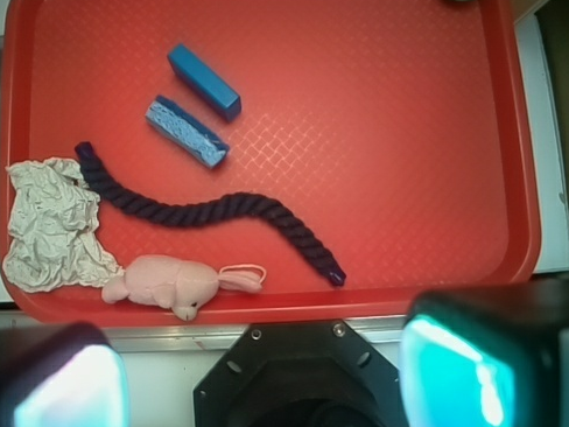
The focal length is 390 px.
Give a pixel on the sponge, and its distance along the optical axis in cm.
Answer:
(187, 131), 27.8 cm

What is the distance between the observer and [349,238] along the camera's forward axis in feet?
0.970

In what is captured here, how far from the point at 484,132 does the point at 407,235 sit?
106 mm

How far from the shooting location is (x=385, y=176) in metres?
0.301

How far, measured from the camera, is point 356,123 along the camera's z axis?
30.3 cm

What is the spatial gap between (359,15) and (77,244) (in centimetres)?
28.6

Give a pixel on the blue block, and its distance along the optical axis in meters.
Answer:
[203,79], 0.279 meters

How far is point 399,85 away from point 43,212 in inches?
11.37

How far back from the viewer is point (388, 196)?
30.0 centimetres

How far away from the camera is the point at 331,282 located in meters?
0.290

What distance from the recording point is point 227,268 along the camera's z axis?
28.8 centimetres

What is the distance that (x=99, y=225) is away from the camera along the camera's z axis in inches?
11.15

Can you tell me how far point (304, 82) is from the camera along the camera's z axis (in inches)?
11.97

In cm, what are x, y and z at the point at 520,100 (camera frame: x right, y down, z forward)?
(18.6, -8.8, 29.9)

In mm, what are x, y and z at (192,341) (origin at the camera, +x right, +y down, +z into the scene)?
(-68, 96, 284)

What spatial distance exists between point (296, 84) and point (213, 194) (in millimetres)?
108
